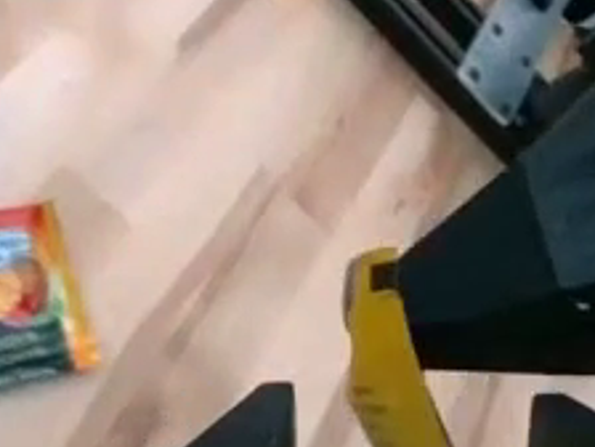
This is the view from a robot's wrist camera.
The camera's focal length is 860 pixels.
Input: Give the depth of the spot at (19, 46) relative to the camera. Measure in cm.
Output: 41.0 cm
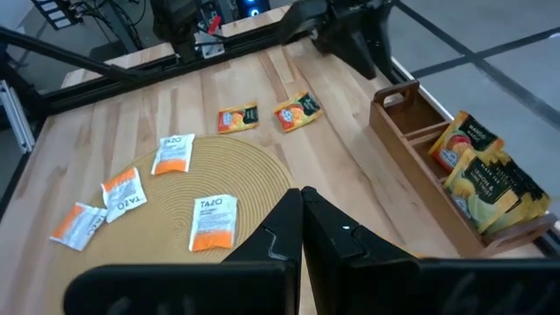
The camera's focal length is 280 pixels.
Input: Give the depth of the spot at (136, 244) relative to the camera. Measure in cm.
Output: 40.1 cm
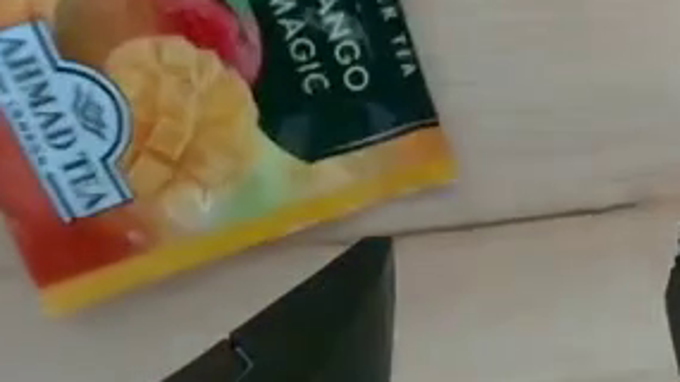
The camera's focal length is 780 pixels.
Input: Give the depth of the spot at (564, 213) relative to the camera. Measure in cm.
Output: 14.2 cm
